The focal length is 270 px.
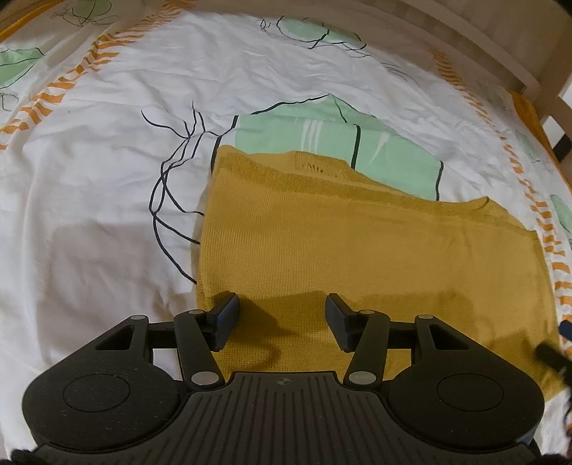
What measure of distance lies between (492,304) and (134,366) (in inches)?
10.22

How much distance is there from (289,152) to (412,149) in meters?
0.14

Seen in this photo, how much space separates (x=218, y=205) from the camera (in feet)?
0.57

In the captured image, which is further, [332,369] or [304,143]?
[304,143]

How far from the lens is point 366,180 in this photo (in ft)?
0.79

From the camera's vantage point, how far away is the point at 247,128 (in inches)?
9.72

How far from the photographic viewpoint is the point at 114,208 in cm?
16.7

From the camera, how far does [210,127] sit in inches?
9.57

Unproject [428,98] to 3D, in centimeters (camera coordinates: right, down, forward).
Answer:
(28.0, -26.9, 40.2)

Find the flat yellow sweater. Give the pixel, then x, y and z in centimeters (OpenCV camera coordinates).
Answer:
(357, 250), at (5.4, 0.8, 18.6)

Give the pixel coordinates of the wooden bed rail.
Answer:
(482, 39)

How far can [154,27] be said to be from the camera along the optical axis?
37.6 centimetres

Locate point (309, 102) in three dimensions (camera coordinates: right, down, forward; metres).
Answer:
(0.033, -0.171, 0.302)

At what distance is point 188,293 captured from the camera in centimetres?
14.9

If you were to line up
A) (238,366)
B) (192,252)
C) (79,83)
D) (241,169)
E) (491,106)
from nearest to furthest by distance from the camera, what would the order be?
1. (238,366)
2. (192,252)
3. (241,169)
4. (79,83)
5. (491,106)

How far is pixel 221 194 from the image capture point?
7.10 inches

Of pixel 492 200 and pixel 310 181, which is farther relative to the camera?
pixel 492 200

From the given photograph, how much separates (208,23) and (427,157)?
52.2cm

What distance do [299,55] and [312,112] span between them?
0.649 ft
